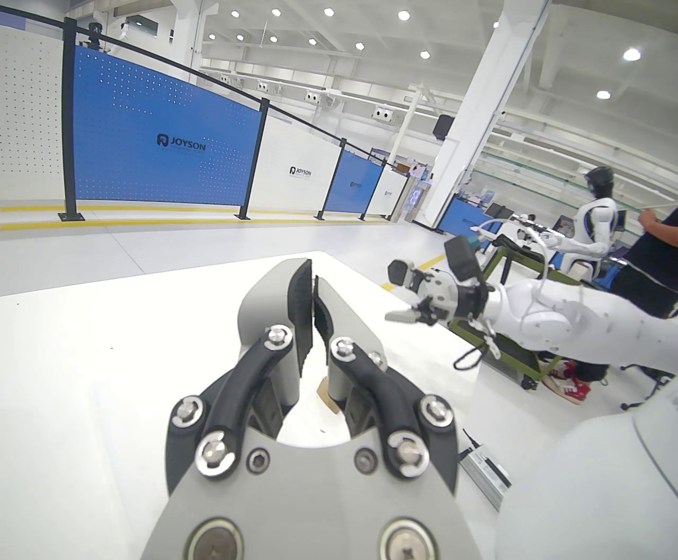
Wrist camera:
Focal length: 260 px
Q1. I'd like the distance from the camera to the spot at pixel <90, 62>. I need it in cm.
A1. 128.8

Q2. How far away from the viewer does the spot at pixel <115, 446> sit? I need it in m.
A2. 0.242

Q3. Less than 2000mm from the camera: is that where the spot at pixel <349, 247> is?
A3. no

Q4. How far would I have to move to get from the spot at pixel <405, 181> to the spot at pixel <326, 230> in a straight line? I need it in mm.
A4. 2817

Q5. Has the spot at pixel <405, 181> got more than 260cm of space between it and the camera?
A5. yes

